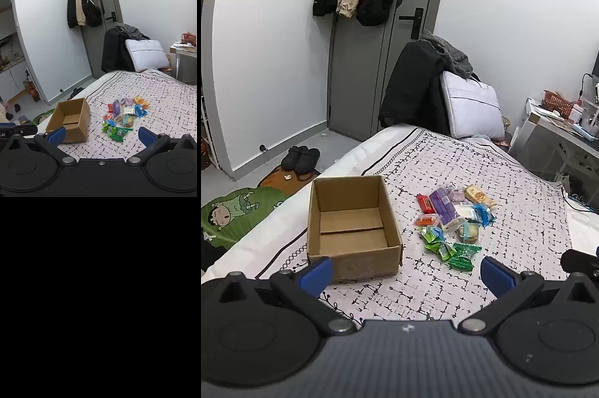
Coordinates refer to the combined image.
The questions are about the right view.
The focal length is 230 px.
The z-distance from the camera to the red bar @ [425, 203] is 557 millimetres.
Seen from the camera, the purple pack @ [442, 206] lies at a depth of 526 millimetres.
The camera depth at the cluttered desk @ [593, 128] is 706 millimetres.
